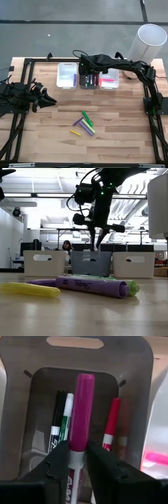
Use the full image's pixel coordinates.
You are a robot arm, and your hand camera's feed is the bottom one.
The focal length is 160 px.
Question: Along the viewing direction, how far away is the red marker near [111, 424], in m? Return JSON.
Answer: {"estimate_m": 0.202}

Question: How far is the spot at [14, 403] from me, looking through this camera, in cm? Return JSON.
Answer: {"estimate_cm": 19.7}

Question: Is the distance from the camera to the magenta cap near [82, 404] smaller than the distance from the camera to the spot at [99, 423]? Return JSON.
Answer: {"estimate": true}

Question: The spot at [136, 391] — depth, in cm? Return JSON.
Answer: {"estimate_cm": 17.5}

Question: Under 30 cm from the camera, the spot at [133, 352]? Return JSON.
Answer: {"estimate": true}

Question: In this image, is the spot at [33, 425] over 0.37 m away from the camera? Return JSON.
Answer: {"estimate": false}

